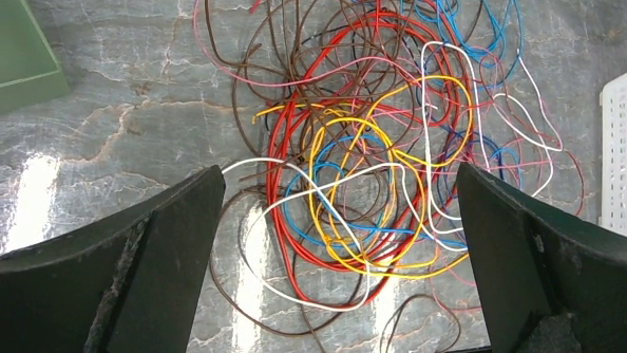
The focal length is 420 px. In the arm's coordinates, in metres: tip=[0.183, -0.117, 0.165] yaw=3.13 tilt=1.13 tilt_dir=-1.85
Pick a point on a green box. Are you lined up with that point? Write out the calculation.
Green box: pixel (19, 81)
Where the gripper would land if lowered straight down: (231, 188)
Error right in the image ≈ -0.114 m
Error up in the image ≈ 0.046 m
Image right, in the arm's axes = (cos(yaw), sin(yaw)) = (cos(3.13), sin(3.13)) = (-1.000, 0.012)
Image up, in the arm's axes = (-sin(yaw), cos(yaw)) = (-0.012, -1.000)
Move = error right × image right + error up × image up = -0.114 × (-1.000, 0.012) + 0.046 × (-0.012, -1.000) = (0.113, -0.047) m
New position = tip + move = (0.183, -0.117) + (0.113, -0.047) = (0.296, -0.164) m
Distance to move = √(0.113² + (-0.047)²) = 0.122 m
Lined up (within 0.02 m)? 0.122 ≥ 0.02, so no
